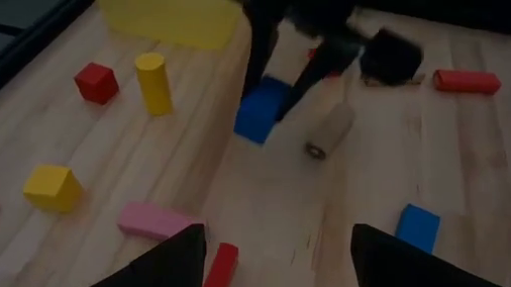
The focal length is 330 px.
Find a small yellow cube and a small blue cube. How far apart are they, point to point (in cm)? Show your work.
Small yellow cube: pixel (53, 190), depth ≈ 27.0 cm
Small blue cube: pixel (262, 102), depth ≈ 26.8 cm
Gap in the image plane ≈ 18.8 cm
Depth gap = 27.0 − 26.8 = 0.2 cm
Total distance = √(gap in the image plane² + depth gap²) = √(18.8² + 0.2²) = 18.8 cm
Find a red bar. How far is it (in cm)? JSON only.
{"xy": [225, 261], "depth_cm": 24.5}
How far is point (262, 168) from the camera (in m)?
0.331
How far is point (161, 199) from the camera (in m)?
0.304
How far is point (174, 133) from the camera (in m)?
0.350
